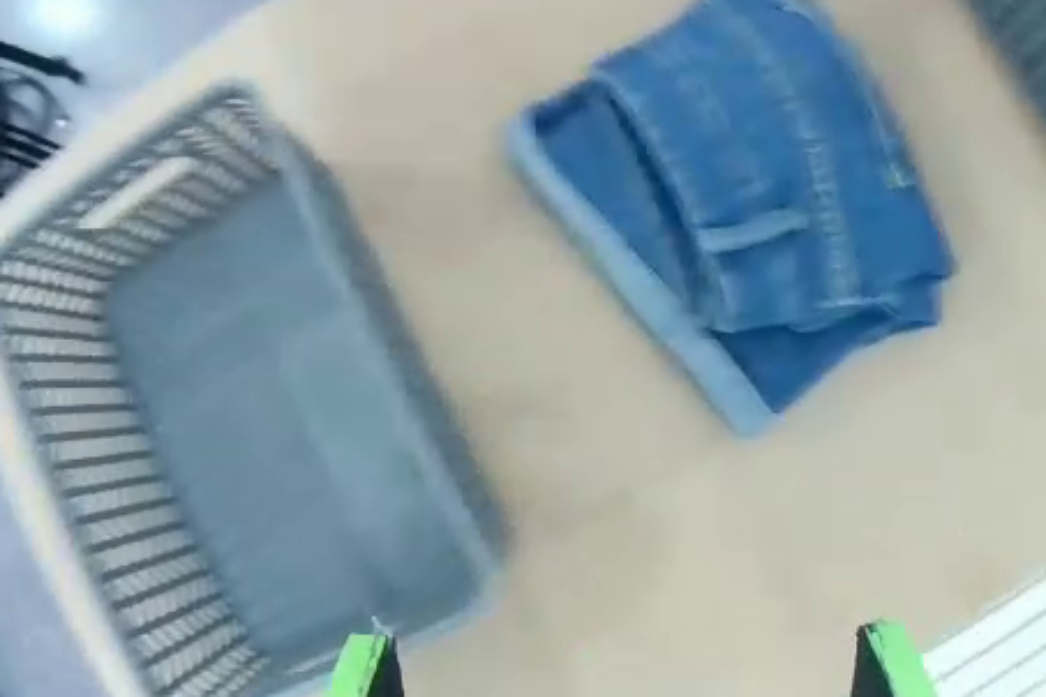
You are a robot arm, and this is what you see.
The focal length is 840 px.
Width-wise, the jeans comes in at 19 cm.
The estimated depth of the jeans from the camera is 43 cm.
